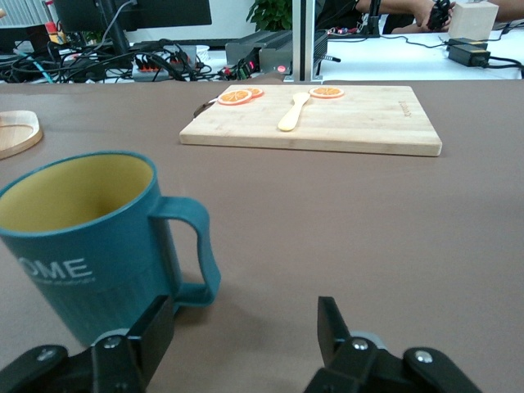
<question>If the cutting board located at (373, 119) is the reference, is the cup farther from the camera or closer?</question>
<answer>closer</answer>
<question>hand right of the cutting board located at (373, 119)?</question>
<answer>nope</answer>
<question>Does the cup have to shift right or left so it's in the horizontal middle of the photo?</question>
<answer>right</answer>
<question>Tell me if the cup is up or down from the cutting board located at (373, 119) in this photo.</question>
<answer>down</answer>
